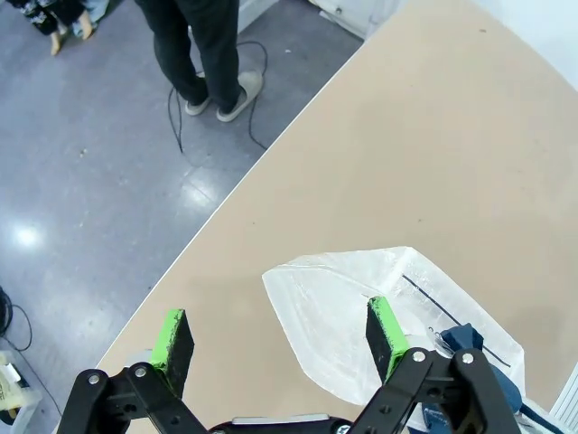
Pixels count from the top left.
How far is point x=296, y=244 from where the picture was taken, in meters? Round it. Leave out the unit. 0.37
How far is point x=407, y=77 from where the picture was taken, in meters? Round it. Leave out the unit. 0.41
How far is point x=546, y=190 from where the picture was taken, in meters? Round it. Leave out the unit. 0.39
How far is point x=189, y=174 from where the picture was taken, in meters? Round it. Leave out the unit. 1.37
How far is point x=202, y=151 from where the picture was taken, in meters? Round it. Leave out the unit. 1.39
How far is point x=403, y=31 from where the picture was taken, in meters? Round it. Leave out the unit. 0.43
